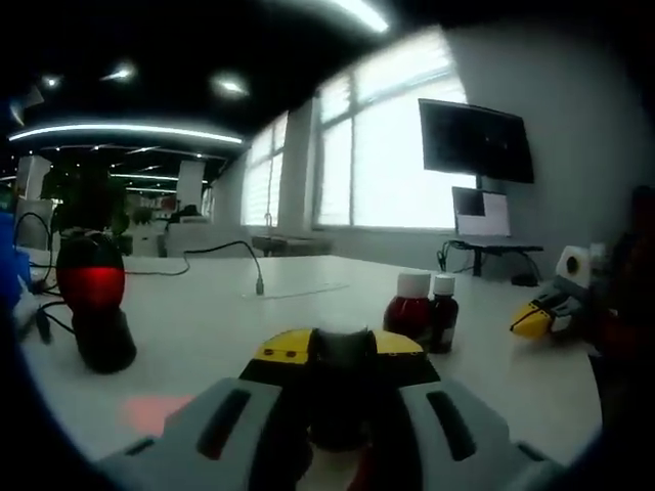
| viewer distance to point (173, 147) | 3.6 meters |
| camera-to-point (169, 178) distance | 4.2 meters |
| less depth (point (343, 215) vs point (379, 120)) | point (379, 120) |
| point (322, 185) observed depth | 2.5 meters |
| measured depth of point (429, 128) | 0.9 meters |
